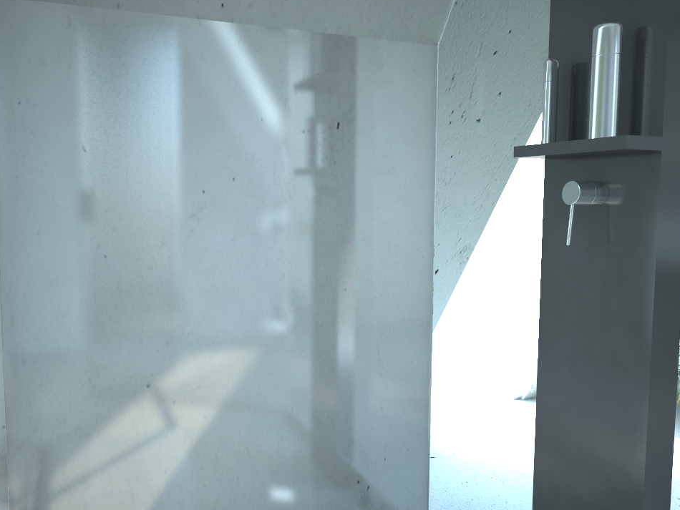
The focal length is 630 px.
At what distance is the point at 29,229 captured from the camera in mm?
1277

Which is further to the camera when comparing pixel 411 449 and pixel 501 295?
pixel 411 449

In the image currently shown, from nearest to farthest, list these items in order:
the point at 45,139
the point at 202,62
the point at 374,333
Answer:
the point at 45,139, the point at 202,62, the point at 374,333

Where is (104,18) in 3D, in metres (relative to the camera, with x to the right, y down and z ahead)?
(-0.48, -0.49, 1.30)

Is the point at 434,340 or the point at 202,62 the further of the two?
the point at 434,340

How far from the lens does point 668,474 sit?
1.00 m

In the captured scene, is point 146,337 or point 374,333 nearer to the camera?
point 146,337

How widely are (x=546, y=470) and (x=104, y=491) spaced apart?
926 mm

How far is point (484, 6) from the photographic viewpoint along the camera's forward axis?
4.64ft

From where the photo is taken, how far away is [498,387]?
1.41 m

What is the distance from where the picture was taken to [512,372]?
4.49 feet

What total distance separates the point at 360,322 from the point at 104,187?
678mm

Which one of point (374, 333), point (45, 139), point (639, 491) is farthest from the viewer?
point (374, 333)

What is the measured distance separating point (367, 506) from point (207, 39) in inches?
47.5

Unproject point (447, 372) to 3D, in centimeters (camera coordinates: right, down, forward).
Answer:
(27, 30, 160)

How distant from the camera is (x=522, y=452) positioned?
4.42 ft

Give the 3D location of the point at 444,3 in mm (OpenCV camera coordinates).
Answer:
(251, -606, 1529)

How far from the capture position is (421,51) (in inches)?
62.5

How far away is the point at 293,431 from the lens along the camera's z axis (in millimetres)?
1542

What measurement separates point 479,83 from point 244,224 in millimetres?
623

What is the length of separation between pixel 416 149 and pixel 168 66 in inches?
24.7

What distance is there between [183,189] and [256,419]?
22.2 inches

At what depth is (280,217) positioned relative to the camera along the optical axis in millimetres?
1482
